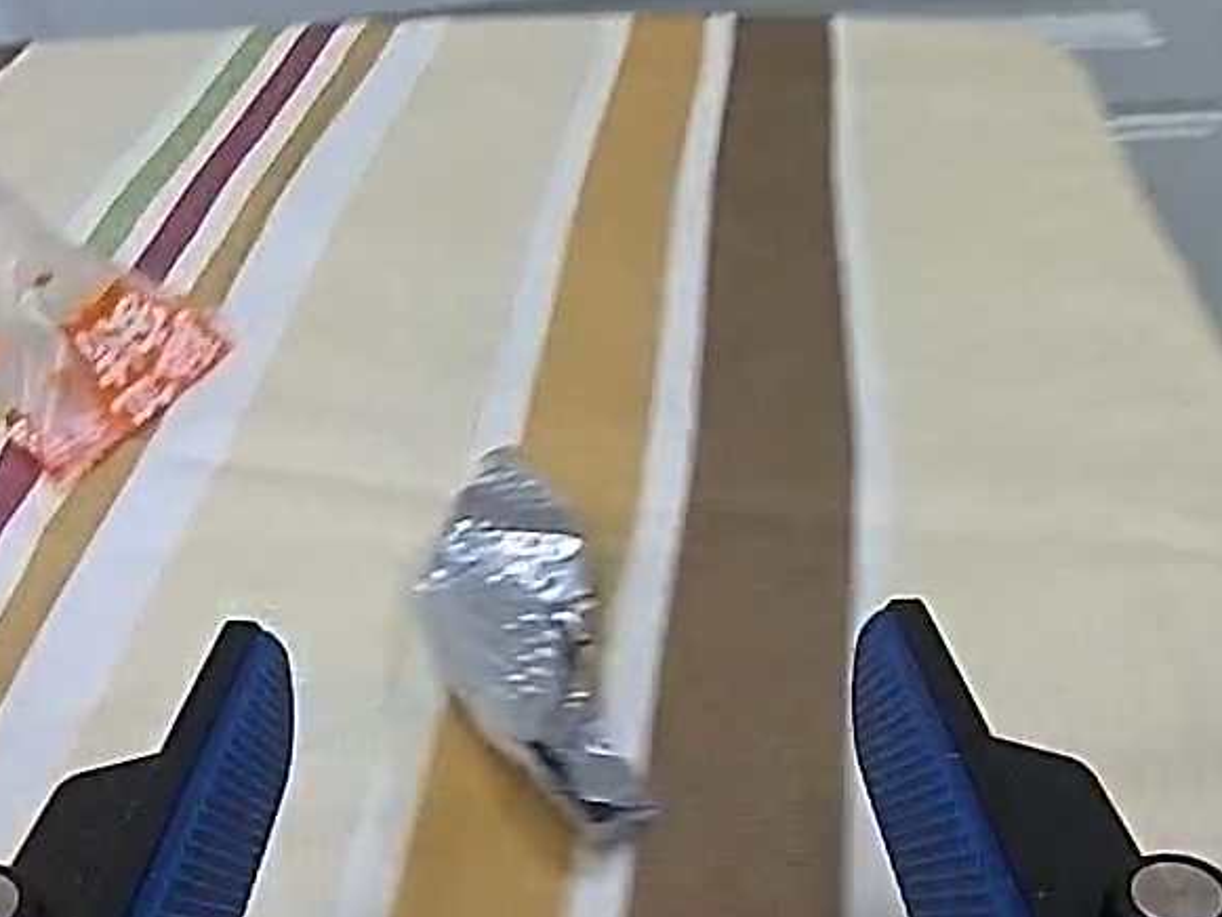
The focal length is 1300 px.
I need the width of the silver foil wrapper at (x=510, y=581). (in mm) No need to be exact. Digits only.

23

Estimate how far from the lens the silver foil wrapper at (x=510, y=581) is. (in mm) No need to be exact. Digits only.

191

